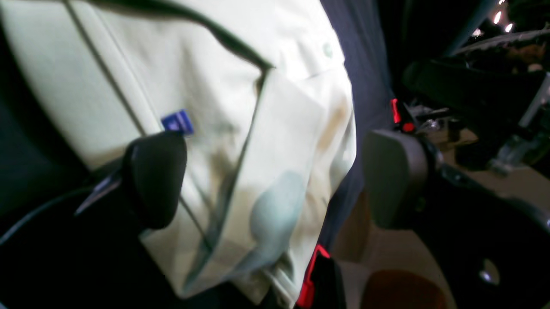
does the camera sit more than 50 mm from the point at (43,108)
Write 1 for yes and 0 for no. 1
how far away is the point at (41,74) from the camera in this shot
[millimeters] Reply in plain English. Around 79 mm.
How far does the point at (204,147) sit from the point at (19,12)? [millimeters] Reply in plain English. Roughly 80 mm in a straight line.
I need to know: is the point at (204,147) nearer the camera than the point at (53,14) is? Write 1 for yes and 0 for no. 0
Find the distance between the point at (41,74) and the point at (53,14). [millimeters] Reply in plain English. The distance is about 22 mm.
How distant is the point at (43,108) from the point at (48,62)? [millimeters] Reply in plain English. It's about 16 mm.
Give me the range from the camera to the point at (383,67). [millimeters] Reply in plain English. 497 mm from the camera.
